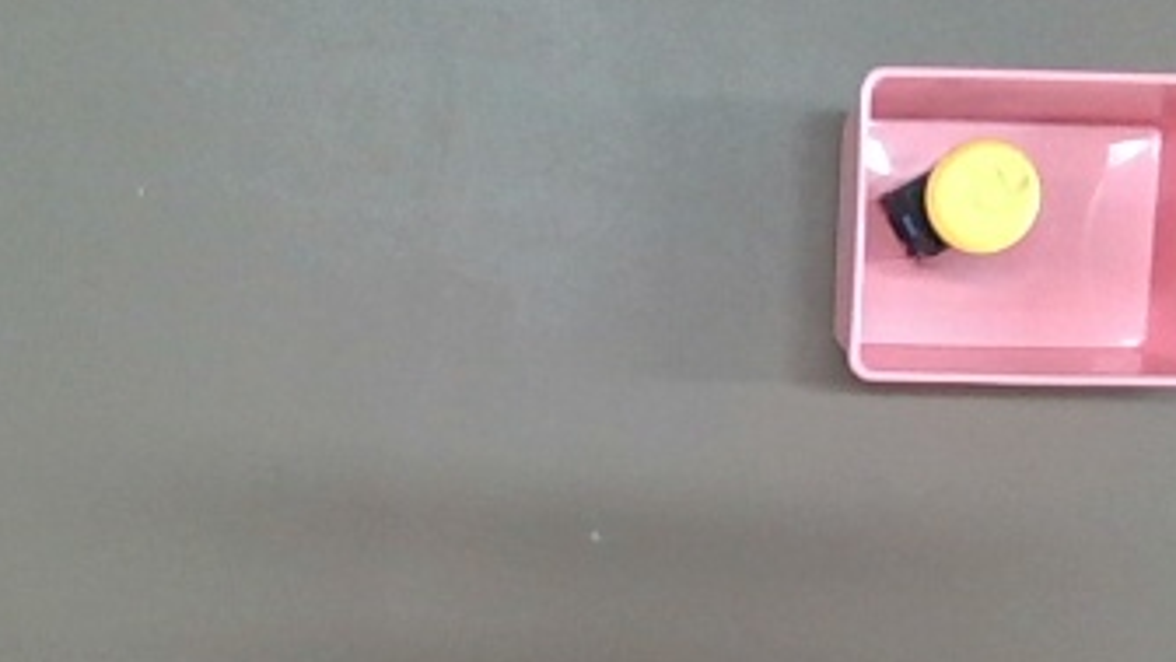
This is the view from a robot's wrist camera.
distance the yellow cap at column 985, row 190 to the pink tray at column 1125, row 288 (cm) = 12.1
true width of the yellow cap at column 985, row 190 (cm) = 3.9
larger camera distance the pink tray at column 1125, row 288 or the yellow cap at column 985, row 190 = pink tray
